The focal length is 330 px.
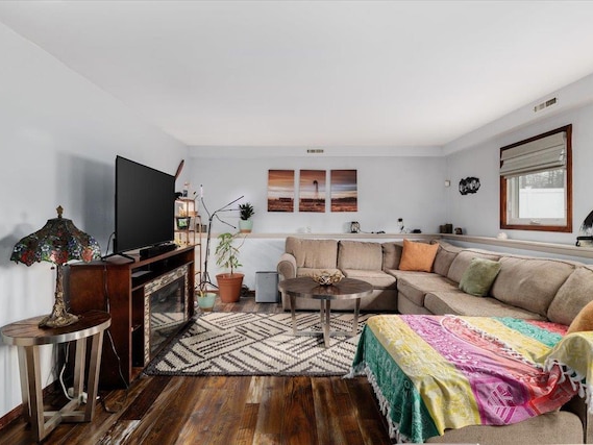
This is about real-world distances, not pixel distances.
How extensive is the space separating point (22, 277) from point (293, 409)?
188 cm

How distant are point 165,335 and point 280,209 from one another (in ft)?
9.16

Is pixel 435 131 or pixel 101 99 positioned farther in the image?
pixel 435 131

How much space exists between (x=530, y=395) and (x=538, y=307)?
4.74 ft

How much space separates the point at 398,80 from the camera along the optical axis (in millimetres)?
2709

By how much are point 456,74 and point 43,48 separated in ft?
9.82

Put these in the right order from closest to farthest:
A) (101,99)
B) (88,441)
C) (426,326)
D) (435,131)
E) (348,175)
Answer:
(88,441), (426,326), (101,99), (435,131), (348,175)

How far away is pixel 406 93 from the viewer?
2988 mm

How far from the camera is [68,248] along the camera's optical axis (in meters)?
1.84

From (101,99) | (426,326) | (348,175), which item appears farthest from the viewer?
(348,175)

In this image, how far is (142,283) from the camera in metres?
2.53

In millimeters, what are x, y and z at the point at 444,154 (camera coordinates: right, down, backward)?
(2357, -1080, -5239)

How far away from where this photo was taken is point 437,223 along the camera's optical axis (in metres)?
5.39

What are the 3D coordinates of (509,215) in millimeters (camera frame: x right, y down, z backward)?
(2544, -87, -3939)

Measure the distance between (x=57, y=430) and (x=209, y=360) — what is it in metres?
1.10

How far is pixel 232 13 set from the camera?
1.80 m

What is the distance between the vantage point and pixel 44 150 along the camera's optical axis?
2.22m

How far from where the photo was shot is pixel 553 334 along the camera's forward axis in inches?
85.3

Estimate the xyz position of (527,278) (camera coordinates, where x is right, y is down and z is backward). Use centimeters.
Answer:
(196, 48, -279)

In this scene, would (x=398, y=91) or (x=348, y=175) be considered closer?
(x=398, y=91)

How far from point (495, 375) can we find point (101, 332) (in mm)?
2132

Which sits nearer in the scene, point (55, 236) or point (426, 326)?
point (55, 236)

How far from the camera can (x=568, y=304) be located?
91.5 inches
